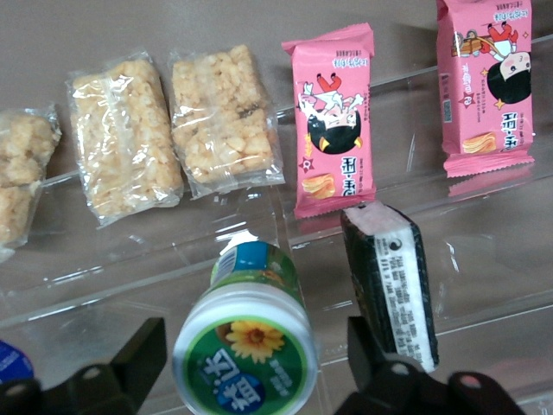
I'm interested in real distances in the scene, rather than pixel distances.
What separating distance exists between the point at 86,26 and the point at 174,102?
0.10m

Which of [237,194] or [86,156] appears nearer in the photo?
[86,156]

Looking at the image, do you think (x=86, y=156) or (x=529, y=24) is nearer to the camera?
(x=529, y=24)

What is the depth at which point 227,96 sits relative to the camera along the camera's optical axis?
0.24m

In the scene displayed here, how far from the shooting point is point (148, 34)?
10.15 inches

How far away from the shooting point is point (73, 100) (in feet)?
0.80

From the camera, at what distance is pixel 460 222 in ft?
0.95

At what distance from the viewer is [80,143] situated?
0.796 feet

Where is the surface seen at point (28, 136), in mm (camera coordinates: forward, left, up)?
(240, 183, 52)

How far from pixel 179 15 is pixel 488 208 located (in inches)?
11.87

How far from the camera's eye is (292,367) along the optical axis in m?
0.12

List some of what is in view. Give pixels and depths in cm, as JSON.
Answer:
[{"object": "black-and-white packet", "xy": [393, 286], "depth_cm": 14.7}, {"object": "green gum", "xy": [246, 350], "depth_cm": 11.9}]

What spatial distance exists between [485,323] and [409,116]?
20.4 centimetres

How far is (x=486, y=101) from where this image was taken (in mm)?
208

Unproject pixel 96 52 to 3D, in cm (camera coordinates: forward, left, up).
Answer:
(25.9, 14.4, 12.2)

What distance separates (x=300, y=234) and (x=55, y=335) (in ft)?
0.82

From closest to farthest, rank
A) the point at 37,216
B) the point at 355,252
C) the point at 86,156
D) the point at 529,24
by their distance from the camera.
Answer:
1. the point at 355,252
2. the point at 529,24
3. the point at 86,156
4. the point at 37,216

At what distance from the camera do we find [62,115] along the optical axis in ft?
0.87
